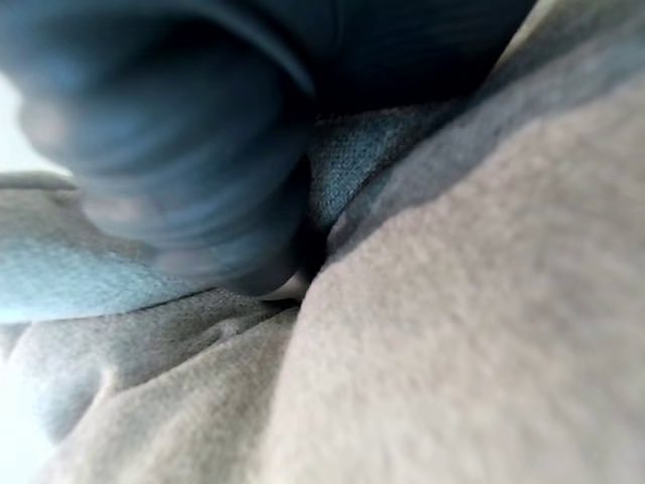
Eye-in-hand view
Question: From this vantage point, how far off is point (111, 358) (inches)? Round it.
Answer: about 3 in

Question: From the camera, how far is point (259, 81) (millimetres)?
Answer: about 43 mm

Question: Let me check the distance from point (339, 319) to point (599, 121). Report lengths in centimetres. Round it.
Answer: about 5 cm

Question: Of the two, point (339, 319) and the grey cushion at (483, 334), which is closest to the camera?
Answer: the grey cushion at (483, 334)

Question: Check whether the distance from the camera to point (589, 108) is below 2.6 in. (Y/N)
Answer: Y

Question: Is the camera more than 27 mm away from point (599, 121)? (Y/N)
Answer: Y

